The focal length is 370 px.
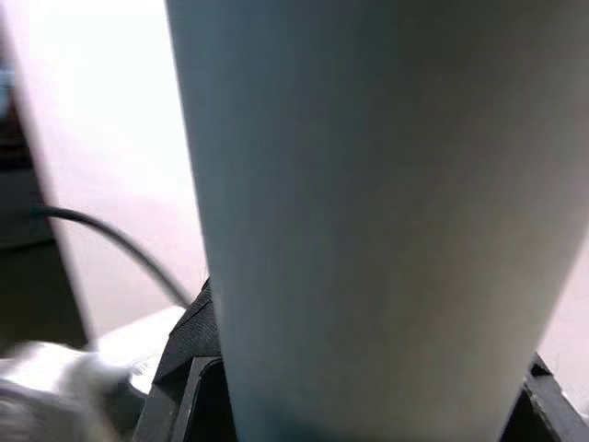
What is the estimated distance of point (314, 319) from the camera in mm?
50

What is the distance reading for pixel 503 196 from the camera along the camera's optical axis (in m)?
0.041

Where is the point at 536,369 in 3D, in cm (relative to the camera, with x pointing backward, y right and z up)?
(-6.6, 4.3, -2.7)

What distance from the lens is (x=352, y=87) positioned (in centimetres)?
3.8

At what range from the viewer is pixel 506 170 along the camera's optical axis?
4.0 centimetres

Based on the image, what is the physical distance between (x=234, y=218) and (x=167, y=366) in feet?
0.114

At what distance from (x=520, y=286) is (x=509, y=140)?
0.066 feet

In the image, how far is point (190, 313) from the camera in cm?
7.8

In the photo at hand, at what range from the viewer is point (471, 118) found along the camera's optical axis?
0.038 m

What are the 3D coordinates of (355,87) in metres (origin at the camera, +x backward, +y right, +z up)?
(-0.038, 0.006, 0.013)

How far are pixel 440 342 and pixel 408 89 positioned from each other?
33 millimetres

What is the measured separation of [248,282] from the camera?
53mm

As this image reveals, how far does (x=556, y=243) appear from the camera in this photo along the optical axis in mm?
47

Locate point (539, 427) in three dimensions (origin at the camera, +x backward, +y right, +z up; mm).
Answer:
(-61, 40, -34)

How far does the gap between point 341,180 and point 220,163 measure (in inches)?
0.66

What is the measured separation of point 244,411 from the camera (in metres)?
0.064
